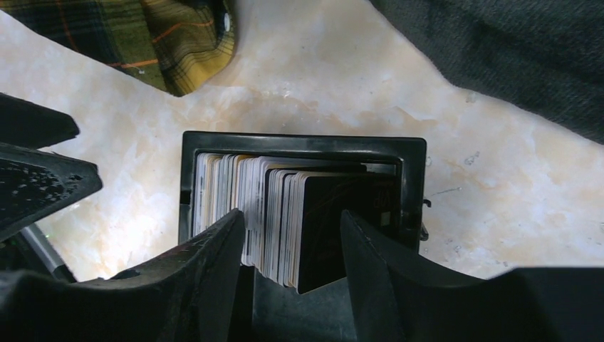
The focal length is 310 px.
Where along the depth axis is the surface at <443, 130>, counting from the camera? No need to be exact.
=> 8 inches
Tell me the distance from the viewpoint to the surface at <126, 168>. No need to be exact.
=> 11 inches
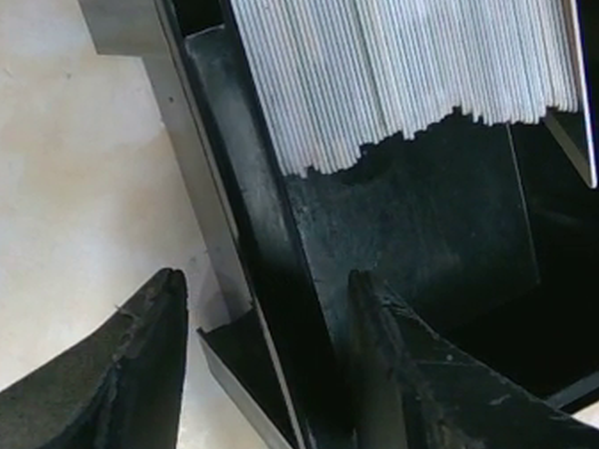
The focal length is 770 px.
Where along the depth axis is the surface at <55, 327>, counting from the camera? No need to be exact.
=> 8 inches
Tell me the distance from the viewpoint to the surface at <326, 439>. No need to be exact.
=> 5 inches
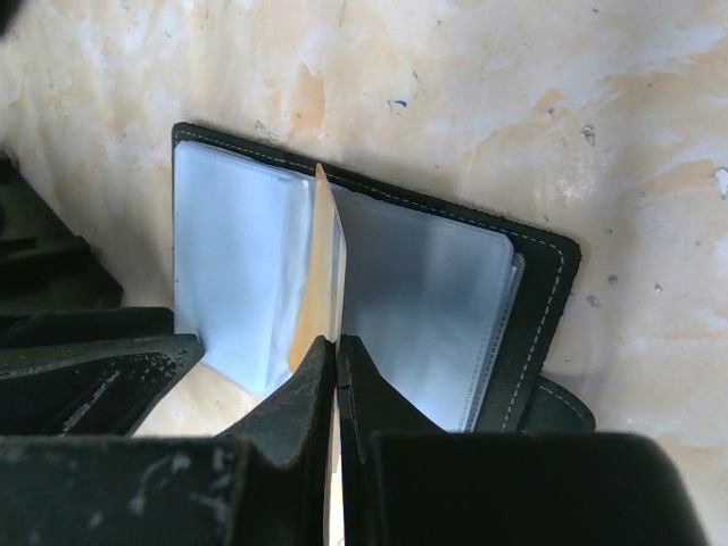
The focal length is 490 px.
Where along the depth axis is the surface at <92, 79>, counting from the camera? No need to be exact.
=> 9 inches
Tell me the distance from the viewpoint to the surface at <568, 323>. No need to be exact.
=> 5 inches
